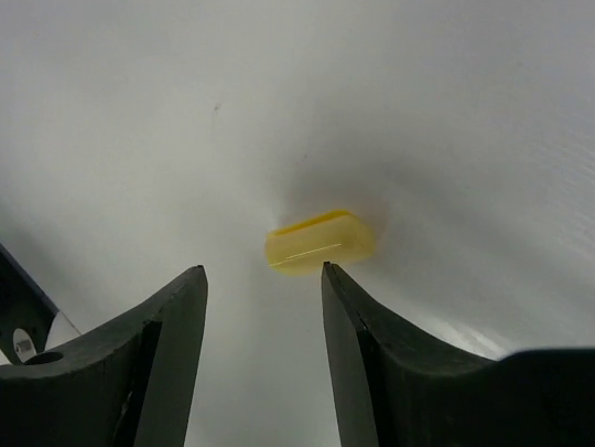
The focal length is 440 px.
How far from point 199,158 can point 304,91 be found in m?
0.067

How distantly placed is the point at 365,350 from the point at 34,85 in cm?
29.7

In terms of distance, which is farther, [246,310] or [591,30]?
[246,310]

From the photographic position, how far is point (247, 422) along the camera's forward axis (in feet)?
0.759

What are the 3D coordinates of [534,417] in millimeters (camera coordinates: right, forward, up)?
(17, 32, -14)

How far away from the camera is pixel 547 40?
5.32 inches

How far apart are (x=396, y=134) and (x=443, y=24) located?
0.130ft

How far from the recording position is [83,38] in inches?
9.68

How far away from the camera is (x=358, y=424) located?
0.069 metres

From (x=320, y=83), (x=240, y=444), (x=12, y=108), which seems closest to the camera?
(x=320, y=83)

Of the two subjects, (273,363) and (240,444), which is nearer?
(273,363)

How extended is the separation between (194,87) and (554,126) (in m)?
0.153

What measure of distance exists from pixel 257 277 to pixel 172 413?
0.121m

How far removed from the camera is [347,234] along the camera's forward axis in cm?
16.6

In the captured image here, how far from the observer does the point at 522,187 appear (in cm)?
14.6

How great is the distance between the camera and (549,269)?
0.146m

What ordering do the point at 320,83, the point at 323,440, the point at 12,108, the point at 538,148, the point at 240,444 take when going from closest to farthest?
1. the point at 538,148
2. the point at 320,83
3. the point at 323,440
4. the point at 240,444
5. the point at 12,108

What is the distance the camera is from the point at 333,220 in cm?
16.9

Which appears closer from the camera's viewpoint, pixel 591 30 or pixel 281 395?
pixel 591 30

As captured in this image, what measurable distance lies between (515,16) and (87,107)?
22.7cm

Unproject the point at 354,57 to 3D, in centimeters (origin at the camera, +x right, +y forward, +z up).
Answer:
(2.2, 16.6, 6.3)

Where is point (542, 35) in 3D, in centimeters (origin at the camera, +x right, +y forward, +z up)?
(7.6, 13.5, 5.8)

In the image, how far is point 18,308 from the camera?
31.7 centimetres
